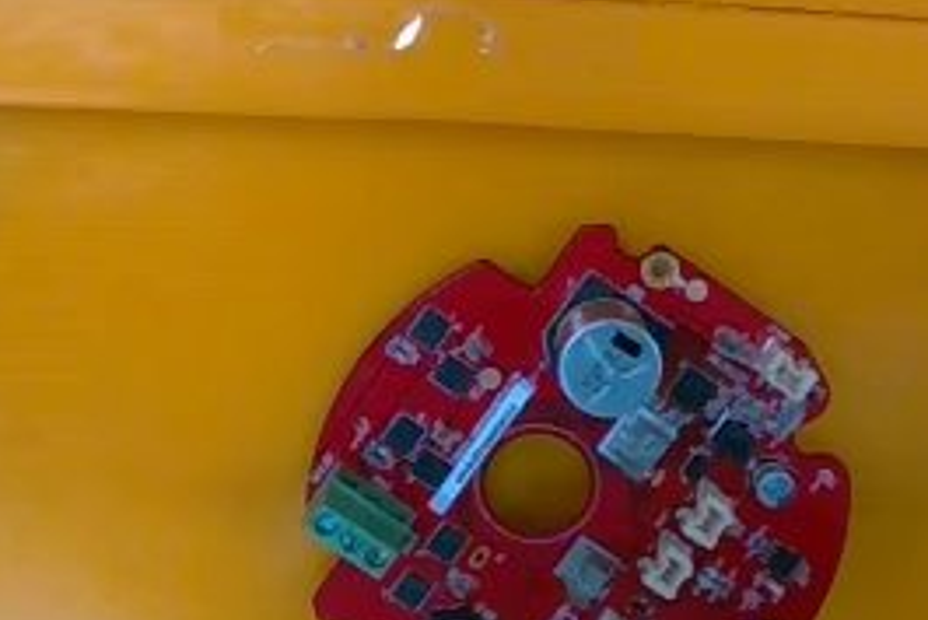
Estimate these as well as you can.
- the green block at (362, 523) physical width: 1.7 centimetres
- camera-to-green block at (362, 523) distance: 22.6 centimetres
